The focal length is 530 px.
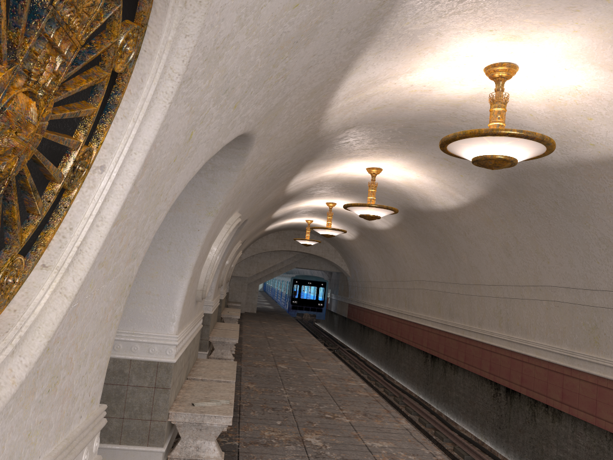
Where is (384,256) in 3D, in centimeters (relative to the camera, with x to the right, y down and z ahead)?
(252, 85, 1728)

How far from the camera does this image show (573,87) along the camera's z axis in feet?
16.5

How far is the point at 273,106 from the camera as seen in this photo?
3.49 m

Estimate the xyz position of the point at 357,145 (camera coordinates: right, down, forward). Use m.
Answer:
(0.75, -1.24, 7.75)

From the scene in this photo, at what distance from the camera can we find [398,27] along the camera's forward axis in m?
3.62

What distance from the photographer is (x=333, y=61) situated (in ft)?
11.8

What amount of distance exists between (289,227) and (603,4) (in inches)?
750

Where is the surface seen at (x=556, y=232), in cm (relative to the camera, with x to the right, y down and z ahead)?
(364, 4, 773)

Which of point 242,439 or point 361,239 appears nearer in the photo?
point 242,439

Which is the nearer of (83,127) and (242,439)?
(83,127)

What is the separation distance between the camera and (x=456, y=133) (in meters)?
4.62

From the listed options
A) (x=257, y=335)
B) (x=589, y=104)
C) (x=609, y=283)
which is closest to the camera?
(x=589, y=104)

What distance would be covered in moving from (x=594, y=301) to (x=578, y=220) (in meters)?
1.25

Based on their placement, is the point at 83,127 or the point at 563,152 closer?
the point at 83,127

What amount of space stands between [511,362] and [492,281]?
1.55 metres

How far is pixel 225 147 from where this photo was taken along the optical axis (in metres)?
4.11

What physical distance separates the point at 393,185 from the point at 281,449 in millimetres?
6296

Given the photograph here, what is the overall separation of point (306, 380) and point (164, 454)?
514cm

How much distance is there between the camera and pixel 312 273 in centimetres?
3700

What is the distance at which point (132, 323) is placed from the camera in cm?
501

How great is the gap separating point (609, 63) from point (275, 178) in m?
4.20

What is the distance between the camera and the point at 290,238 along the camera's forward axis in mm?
23891

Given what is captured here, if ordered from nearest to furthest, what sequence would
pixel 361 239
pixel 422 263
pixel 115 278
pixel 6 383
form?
pixel 6 383 → pixel 115 278 → pixel 422 263 → pixel 361 239
